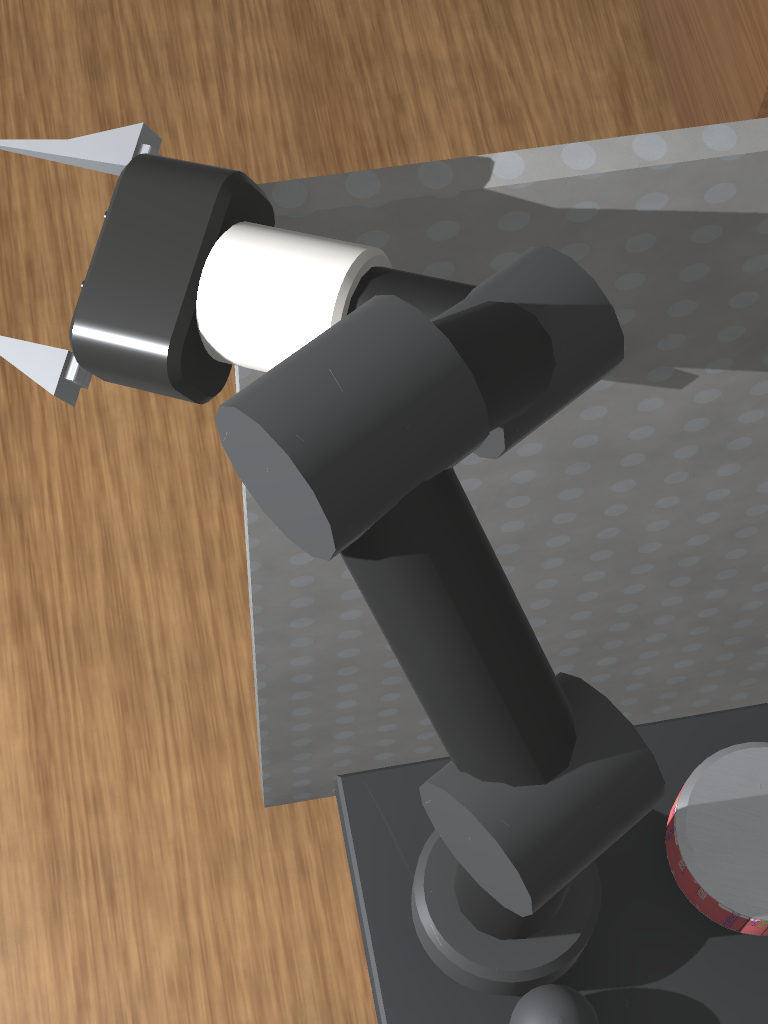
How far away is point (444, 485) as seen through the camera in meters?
0.656

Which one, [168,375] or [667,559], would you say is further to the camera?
[667,559]

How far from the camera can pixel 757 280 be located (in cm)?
106.0

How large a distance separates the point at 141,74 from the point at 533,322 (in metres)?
1.430

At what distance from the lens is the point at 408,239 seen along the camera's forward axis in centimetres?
95.9

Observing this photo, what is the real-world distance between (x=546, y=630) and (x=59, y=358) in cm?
67.8

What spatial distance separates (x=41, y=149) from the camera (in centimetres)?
91.3

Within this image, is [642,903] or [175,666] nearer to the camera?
[642,903]

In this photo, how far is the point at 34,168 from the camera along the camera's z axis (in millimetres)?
2049

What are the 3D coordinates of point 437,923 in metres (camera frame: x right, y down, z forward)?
(0.024, 0.183, 0.843)

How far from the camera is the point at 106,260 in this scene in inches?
33.80

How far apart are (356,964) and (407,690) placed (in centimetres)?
29.6

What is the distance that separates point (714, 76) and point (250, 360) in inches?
49.00

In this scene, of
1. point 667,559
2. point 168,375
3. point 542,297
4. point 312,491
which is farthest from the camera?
point 667,559

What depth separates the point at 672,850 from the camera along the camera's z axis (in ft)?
2.888

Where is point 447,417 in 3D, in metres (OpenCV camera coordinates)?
(0.021, -0.032, 0.638)

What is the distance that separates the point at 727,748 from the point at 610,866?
0.078 metres

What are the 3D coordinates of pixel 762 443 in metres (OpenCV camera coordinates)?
(0.249, -0.045, 1.249)

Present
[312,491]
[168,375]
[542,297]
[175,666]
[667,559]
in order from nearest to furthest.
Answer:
[312,491]
[542,297]
[168,375]
[667,559]
[175,666]

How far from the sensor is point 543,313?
789 mm

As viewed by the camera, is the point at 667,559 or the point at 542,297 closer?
the point at 542,297

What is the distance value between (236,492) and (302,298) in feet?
3.515

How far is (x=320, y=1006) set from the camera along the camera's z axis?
1660 mm
